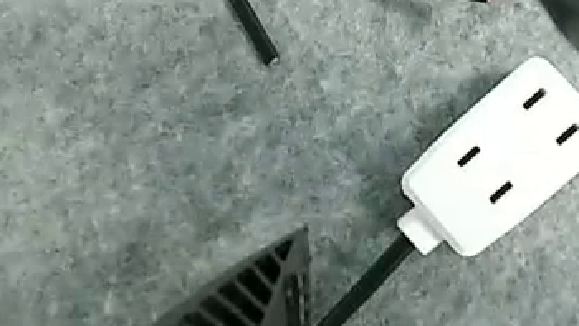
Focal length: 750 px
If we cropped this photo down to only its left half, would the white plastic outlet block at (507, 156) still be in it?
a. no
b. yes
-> a.
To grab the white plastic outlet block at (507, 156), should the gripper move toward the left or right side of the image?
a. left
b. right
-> b.
